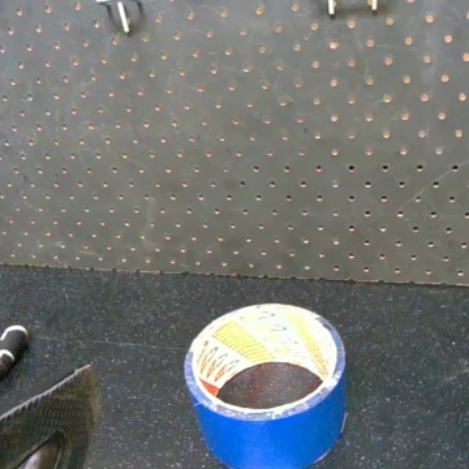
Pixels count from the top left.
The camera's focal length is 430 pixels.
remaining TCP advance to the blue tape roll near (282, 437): 7 centimeters.
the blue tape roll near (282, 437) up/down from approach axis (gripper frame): Down 11 centimeters.
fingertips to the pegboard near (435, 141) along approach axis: 24 centimeters.
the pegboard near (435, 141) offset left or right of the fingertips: Right 10 centimeters.
